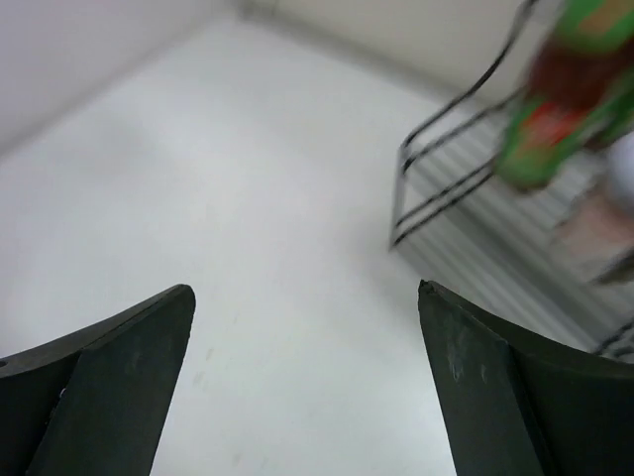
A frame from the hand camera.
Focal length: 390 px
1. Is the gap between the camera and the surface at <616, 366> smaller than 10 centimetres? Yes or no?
yes
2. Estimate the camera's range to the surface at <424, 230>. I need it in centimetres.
About 46.7 centimetres.
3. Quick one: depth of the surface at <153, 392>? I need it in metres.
Around 0.113 metres.
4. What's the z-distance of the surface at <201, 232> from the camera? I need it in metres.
About 0.505 metres.
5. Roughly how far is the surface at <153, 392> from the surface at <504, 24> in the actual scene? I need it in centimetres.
Around 56.9 centimetres.
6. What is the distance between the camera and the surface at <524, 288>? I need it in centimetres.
Depth: 41.6 centimetres.
